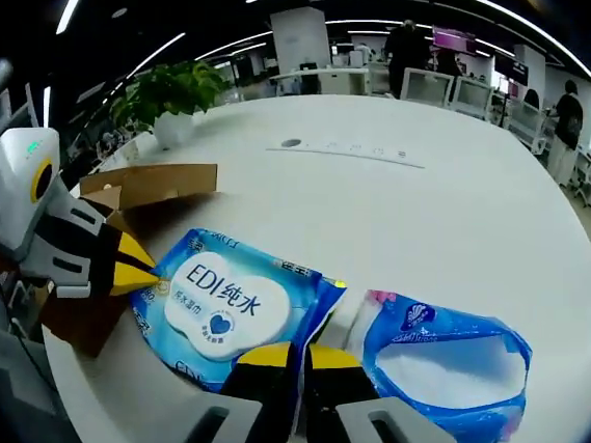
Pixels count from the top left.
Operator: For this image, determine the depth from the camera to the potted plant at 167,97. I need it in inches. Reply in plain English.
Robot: The camera is separated from the potted plant at 167,97 by 19.0 in.
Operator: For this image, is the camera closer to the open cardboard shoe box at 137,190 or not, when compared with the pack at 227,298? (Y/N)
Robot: N.
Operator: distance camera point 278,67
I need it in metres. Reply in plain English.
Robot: The z-distance from the camera to point 278,67 is 4.485 m.
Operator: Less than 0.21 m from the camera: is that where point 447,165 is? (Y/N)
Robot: N.
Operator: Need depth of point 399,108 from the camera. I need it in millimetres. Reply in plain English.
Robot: Point 399,108 is at a depth of 602 mm.
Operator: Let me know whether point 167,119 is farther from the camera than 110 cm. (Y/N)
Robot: N.
